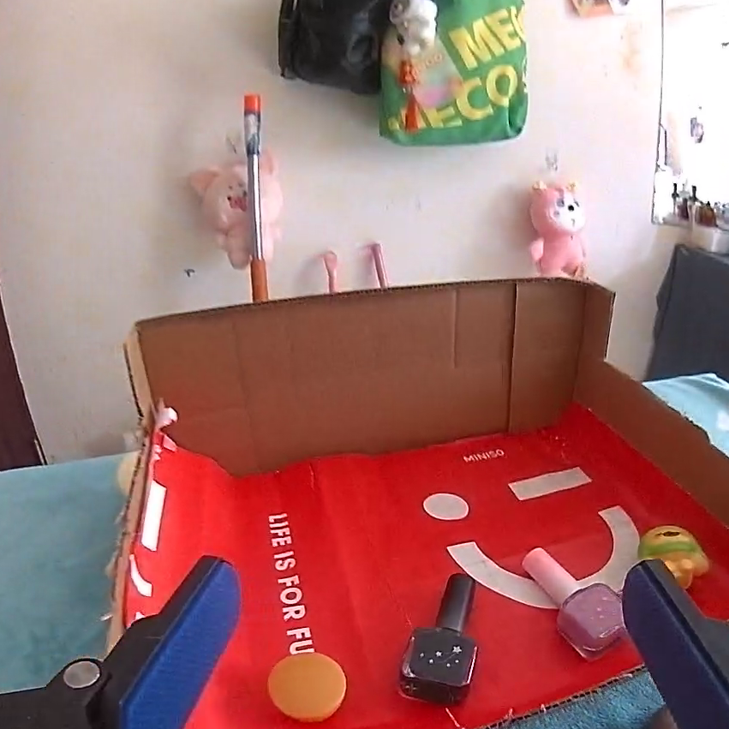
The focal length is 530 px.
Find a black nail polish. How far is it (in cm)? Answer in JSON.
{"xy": [442, 654], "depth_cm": 23.7}
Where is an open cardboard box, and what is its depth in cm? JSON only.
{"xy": [348, 371], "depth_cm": 38.6}
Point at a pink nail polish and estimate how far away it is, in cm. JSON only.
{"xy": [583, 611], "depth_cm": 26.1}
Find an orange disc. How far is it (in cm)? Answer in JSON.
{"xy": [307, 685], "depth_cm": 22.1}
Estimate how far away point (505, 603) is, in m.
0.290
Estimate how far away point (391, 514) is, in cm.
35.8
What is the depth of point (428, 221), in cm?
119.4
